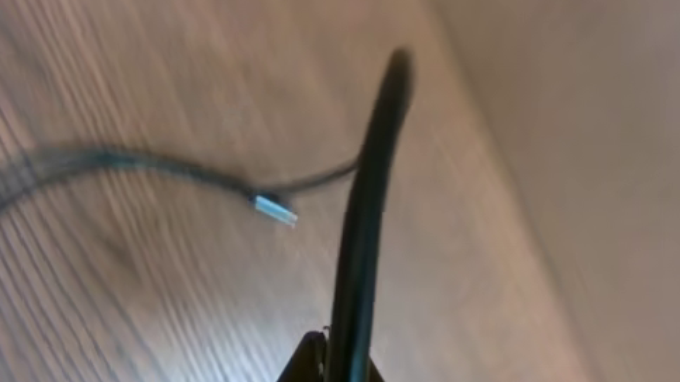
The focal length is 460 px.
Prompt: What's the camera depth reading for the surface at (262, 214)?
Response: 272 mm.

Prompt: How far is the surface at (587, 360) to the surface at (262, 214)?
Response: 272 mm.

Prompt: Is the surface at (52, 97) further away from the camera than the surface at (587, 360)? Yes or no?
Response: No.

Prompt: Camera distance of the surface at (252, 243)?
Response: 266 mm.

Prompt: What distance separates the surface at (475, 35) from the camera?
Response: 324 mm.

Prompt: How far off is the surface at (662, 76) from whoever took this picture?
Response: 236 mm.

